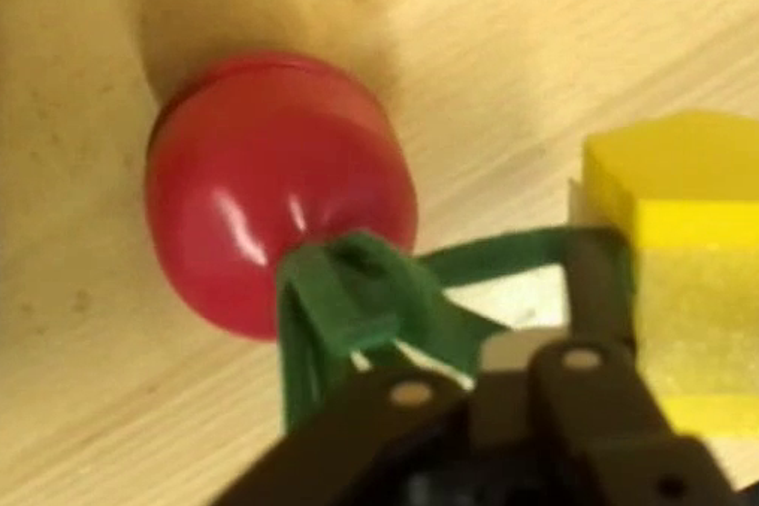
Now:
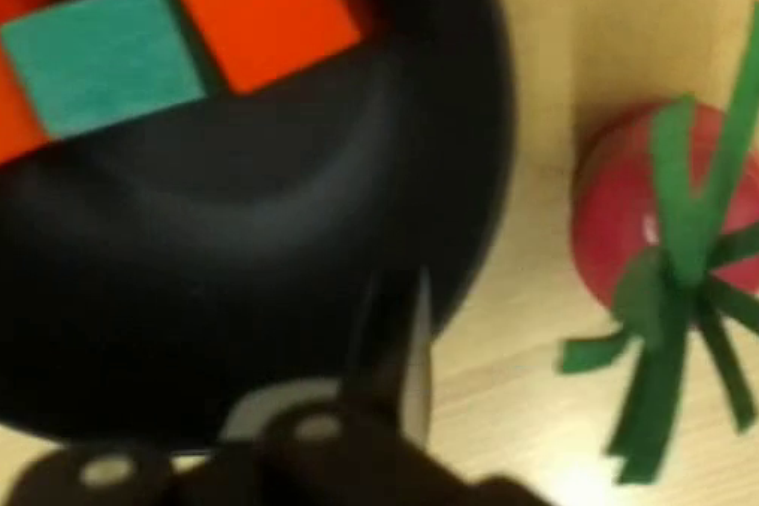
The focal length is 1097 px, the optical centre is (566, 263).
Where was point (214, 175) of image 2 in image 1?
out of view
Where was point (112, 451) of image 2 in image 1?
on the gripper
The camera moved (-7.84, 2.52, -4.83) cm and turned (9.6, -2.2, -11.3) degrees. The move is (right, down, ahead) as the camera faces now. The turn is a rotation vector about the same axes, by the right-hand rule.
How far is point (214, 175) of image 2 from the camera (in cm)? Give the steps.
Match in image 1: out of view, so can't triangulate
Depth by eye ≈ 30.0 cm
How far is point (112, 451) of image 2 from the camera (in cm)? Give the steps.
Match in image 1: it moves with the camera, so can't triangulate
Depth by eye ≈ 10.4 cm
